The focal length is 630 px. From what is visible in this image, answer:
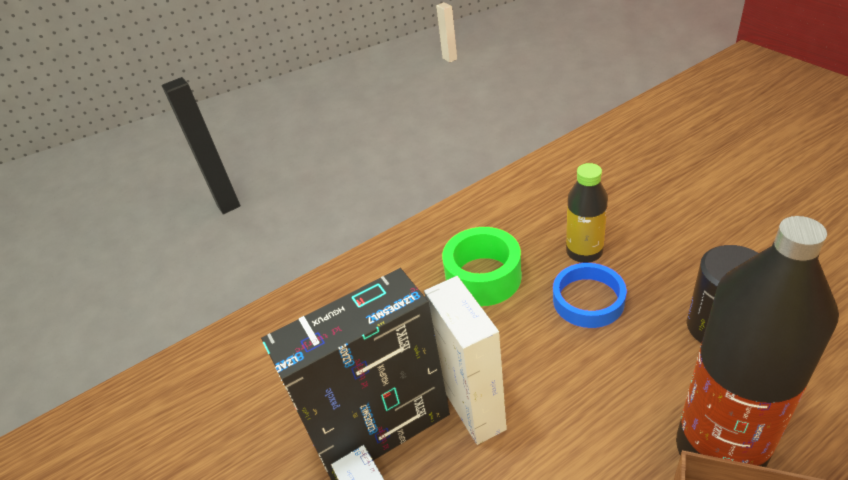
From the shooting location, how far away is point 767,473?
1.931 feet

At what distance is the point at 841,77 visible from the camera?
3.685 ft

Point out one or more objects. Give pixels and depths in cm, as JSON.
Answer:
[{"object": "box", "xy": [468, 358], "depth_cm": 59.4}]

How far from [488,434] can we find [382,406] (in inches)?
5.10

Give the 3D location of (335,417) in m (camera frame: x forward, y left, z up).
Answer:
(0.623, 0.087, -0.175)

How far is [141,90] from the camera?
107.84 inches

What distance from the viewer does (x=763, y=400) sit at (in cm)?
52.6

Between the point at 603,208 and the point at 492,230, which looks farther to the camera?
the point at 492,230

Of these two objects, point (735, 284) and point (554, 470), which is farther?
point (554, 470)

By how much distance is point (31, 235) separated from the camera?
7.509 feet

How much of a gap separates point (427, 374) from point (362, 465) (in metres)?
0.11

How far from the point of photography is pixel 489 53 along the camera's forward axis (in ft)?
9.32

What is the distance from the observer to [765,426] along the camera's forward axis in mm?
552

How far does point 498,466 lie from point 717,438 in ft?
0.73

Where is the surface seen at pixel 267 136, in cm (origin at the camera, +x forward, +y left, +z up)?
(257.2, 63.8, 42.2)

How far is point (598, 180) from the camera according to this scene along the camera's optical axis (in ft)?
2.62

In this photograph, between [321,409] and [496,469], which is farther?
[496,469]

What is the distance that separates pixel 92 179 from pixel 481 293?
2204 millimetres
